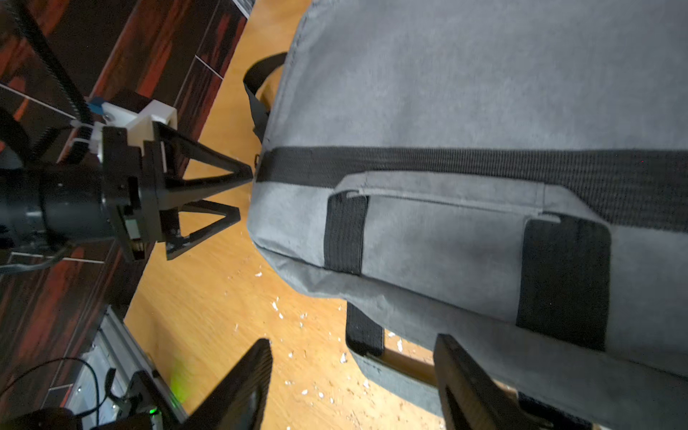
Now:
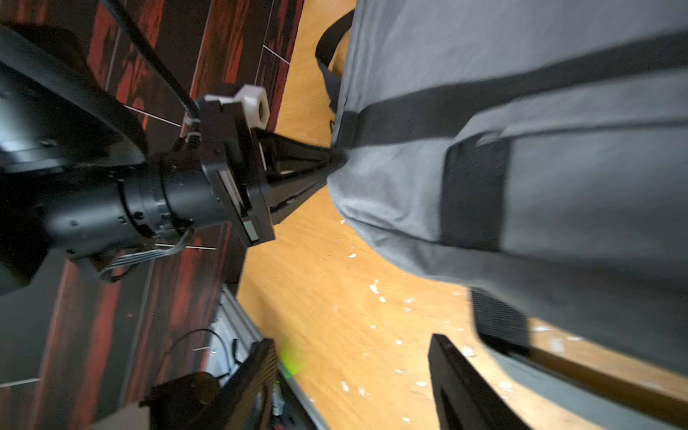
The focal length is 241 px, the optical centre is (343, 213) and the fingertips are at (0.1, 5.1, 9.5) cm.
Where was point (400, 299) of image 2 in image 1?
[295, 315]
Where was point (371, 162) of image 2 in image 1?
[277, 196]
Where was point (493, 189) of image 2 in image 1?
[357, 229]
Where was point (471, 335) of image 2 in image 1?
[345, 343]
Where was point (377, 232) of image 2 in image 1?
[280, 258]
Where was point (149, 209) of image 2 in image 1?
[18, 222]
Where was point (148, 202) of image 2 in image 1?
[15, 208]
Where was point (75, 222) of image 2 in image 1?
out of view
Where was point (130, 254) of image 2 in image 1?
out of view
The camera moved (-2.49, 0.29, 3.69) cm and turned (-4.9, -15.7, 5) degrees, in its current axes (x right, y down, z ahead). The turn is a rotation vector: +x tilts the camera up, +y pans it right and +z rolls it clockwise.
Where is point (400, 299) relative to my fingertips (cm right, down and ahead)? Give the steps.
Match in image 1: (295, 315)
Lens distortion: small
Without the rotation = (295, 315) rotated by (4.9, 15.7, -5) degrees = (370, 291)
Parallax in x = 370 - 400 = -30 px
Pixels from centre = 370 - 343 = 27 px
Depth = (focal length * move right - pixels from centre * move ahead) / parallax = (241 * (-2.49) - 27 * 3.69) / (-30) = (-600.09 - 99.63) / (-30) = -699.72 / (-30) = 23.3 cm
Right of the camera ≈ 5.5 cm
Down from the camera ≈ 7.7 cm
Offset = (right, down, depth) - fingertips = (5.5, 7.7, 23.3) - (0.1, 5.1, 9.5) = (5.4, 2.6, 13.8) cm
Between the fingers? no
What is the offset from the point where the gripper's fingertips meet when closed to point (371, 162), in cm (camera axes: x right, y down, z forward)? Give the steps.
Match in image 1: (277, 196)
Lens distortion: small
Without the rotation = (277, 196) rotated by (4.9, 15.7, -5) degrees = (342, 179)
Parallax in x = 342 - 371 = -29 px
Pixels from centre = 342 - 343 = -1 px
Depth = (focal length * move right - pixels from centre * move ahead) / parallax = (241 * (-2.49) - (-1) * 3.69) / (-29) = (-600.09 - (-3.69)) / (-29) = -596.4 / (-29) = 20.6 cm
Right of the camera ≈ 2.4 cm
Down from the camera ≈ -4.1 cm
Offset = (right, down, depth) - fingertips = (2.4, -4.1, 20.6) - (0.1, 5.1, 9.5) = (2.3, -9.2, 11.1) cm
Between the fingers? no
